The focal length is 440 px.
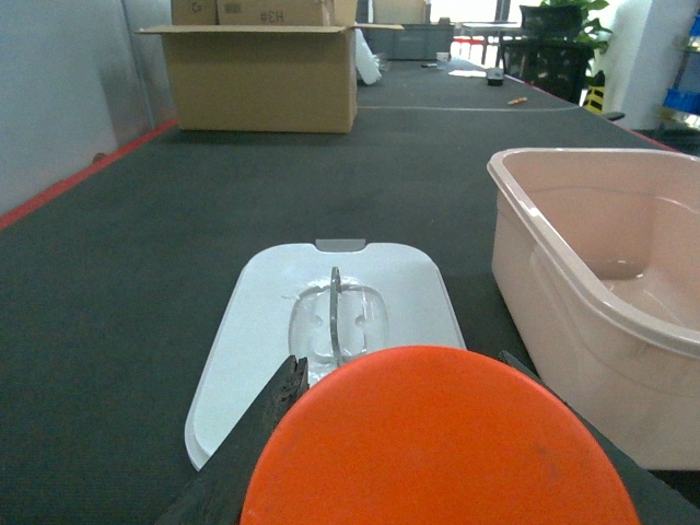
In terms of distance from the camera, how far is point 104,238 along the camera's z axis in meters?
0.633

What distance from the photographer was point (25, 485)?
12.12 inches

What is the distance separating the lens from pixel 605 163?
1.571 feet

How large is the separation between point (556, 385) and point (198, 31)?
101.6 cm

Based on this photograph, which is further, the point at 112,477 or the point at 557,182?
the point at 557,182

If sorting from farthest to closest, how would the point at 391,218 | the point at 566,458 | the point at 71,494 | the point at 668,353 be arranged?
the point at 391,218, the point at 71,494, the point at 668,353, the point at 566,458

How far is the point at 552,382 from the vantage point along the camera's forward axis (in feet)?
1.106

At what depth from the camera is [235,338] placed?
0.421 m

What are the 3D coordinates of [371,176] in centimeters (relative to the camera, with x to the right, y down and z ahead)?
(2.2, -19.0, 86.7)

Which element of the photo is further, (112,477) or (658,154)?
(658,154)

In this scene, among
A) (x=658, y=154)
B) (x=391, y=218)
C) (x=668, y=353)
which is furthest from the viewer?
(x=391, y=218)

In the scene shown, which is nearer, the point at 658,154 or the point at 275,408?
the point at 275,408

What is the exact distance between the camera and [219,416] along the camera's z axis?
0.342 metres

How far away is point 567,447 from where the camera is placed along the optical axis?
0.205 ft

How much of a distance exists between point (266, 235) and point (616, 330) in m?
0.498

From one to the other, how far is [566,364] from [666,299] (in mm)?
253

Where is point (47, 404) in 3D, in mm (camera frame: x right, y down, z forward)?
(-262, 110, 368)

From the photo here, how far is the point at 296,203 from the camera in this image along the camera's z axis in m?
0.748

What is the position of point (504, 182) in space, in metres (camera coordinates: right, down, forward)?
(0.130, -0.082, 0.395)

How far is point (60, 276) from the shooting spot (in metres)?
0.544

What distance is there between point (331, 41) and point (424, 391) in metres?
1.127

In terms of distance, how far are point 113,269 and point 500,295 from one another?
47.7 centimetres

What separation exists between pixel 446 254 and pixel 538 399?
536mm
